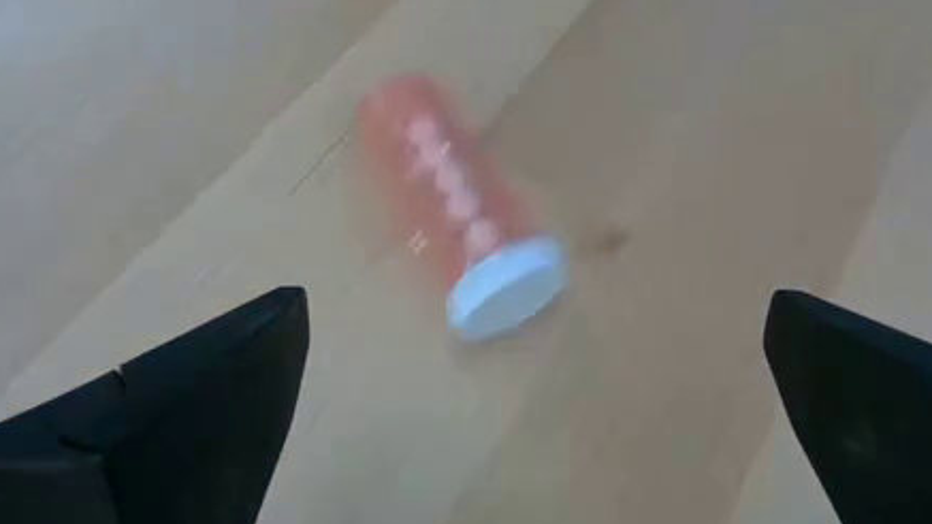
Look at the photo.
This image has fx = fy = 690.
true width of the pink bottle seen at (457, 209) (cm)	2.8
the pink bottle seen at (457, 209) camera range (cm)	17.2
